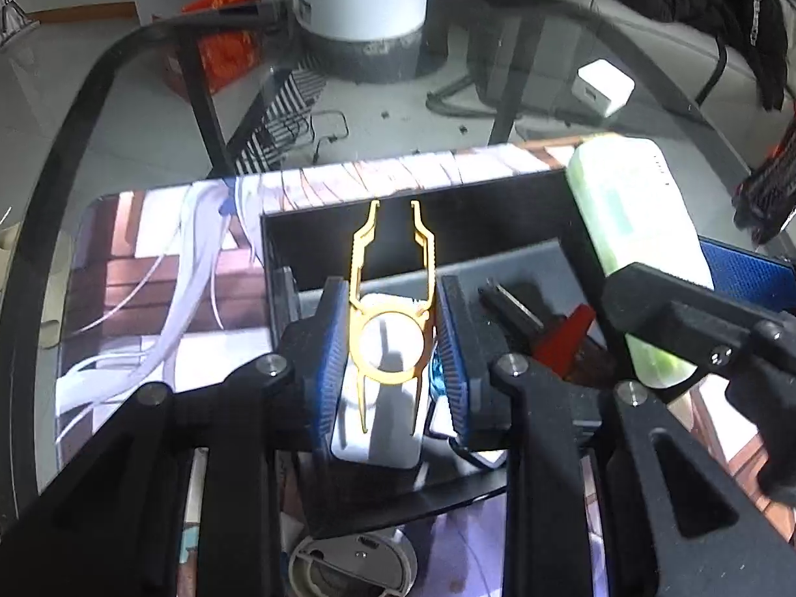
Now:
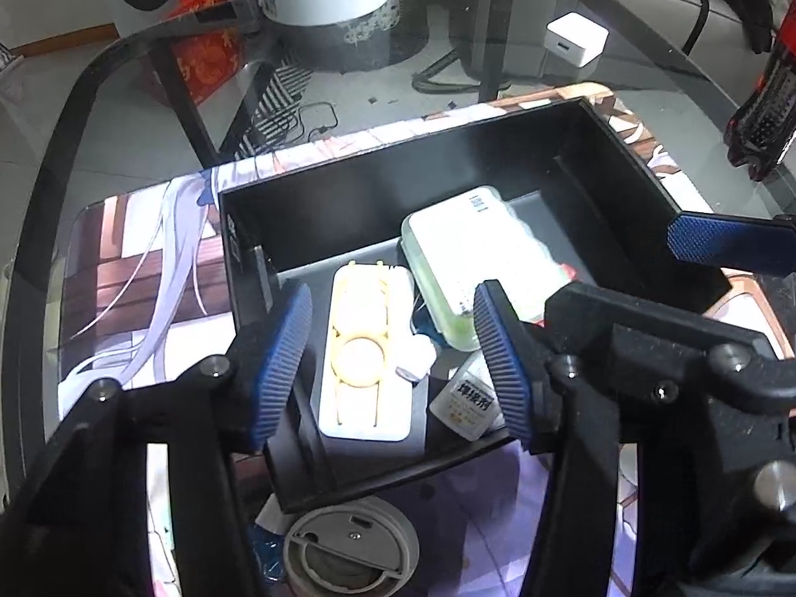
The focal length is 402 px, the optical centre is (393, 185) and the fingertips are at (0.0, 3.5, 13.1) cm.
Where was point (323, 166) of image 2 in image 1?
[366, 203]
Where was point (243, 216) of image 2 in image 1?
[280, 239]
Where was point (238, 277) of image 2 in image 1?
[273, 295]
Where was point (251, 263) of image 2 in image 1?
[279, 282]
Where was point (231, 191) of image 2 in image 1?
[274, 215]
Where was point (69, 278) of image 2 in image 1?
[76, 270]
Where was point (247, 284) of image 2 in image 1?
[277, 301]
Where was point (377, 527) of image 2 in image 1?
[384, 548]
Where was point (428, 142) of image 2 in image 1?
[469, 190]
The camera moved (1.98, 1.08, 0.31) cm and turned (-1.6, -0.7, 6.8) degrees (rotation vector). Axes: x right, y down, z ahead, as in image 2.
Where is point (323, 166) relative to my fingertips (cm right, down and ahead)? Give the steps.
In image 1: (366, 203)
Lens distortion: small
Corrected for the turn = (366, 203) rotated by (1.6, 0.7, -6.8) degrees = (373, 195)
Disparity in x = 373 - 323 = 50 px
Pixels from centre = 373 - 393 = -20 px
Depth = (focal length * move right - pixels from centre * move ahead) / disparity = (402 * 1.98 - (-20) * 0.31) / 50 = (795.96 - (-6.2)) / 50 = 802.16 / 50 = 16.0 cm
Right of the camera = (x - centre x) * depth / focal length = (323 - 393) * 16.0 / 402 = -2.8 cm
Down from the camera = (y - centre y) * depth / focal length = (166 - 185) * 16.0 / 402 = -0.8 cm
Offset = (right, down, depth) - fingertips = (-2.8, -0.8, 16.0) - (0.0, 3.5, 13.1) = (-2.8, -4.3, 2.9) cm
Is that point where the fingertips would close? no
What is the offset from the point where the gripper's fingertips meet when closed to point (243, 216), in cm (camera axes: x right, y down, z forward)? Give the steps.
In image 1: (280, 239)
Lens distortion: small
Corrected for the turn = (280, 239) rotated by (1.6, 0.7, -6.8) degrees = (292, 240)
Disparity in x = 292 - 243 = 49 px
Pixels from centre = 292 - 393 = -101 px
Depth = (focal length * move right - pixels from centre * move ahead) / disparity = (402 * 1.98 - (-101) * 0.31) / 49 = (795.96 - (-31.31)) / 49 = 827.27 / 49 = 16.9 cm
Right of the camera ≈ -6.6 cm
Down from the camera ≈ 1.4 cm
Offset = (right, down, depth) - fingertips = (-6.6, 1.4, 16.9) - (0.0, 3.5, 13.1) = (-6.6, -2.1, 3.8) cm
Is that point where the fingertips would close? no
